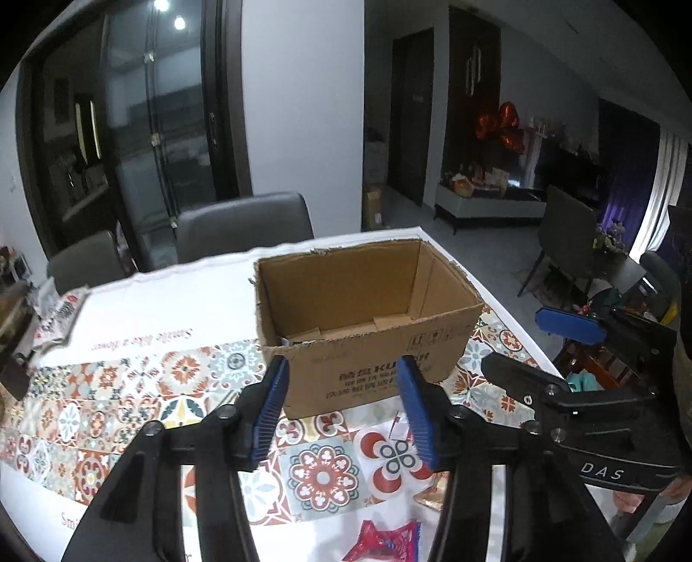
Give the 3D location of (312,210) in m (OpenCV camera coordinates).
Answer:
(-0.167, -0.458, 1.408)

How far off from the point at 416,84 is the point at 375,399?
3.14m

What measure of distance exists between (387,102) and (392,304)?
3.44 metres

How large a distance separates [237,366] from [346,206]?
1.25 metres

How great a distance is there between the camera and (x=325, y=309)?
392 mm

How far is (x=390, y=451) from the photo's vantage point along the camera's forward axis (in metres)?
0.28

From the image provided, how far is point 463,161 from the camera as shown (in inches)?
86.09

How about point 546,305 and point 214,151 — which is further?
point 546,305

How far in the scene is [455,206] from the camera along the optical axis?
2137 mm

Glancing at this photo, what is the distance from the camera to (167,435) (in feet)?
0.21

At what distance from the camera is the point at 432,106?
205.5 centimetres

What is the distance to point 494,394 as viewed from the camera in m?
0.33

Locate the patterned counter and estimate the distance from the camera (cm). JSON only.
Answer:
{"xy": [130, 389], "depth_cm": 31.5}

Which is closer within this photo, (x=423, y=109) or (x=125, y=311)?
(x=125, y=311)

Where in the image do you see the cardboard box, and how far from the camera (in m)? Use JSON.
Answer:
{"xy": [368, 320], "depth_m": 0.432}

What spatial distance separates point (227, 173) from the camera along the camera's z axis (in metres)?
1.20

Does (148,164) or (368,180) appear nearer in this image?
(148,164)

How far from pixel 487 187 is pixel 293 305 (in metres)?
2.46

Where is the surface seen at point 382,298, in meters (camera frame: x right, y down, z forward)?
(0.061, 0.006, 0.409)
